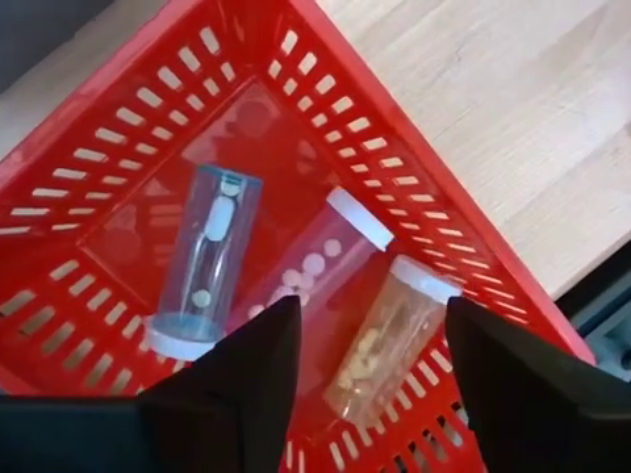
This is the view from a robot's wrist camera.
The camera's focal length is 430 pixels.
Prompt: Please report the distance between the lens and point (426, 447). Measure in mm. Leave out the unit.
Response: 192

Prompt: Estimate the camera's range to point (159, 145). Measure in mm. Leave out the unit.
Response: 171

Prompt: How far is point (423, 55) away from point (197, 385)? Measure in mm. Leave out the unit.
Response: 167

Prompt: Could you figure out which of point (600, 58) and point (197, 385) is farther away?
Response: point (600, 58)

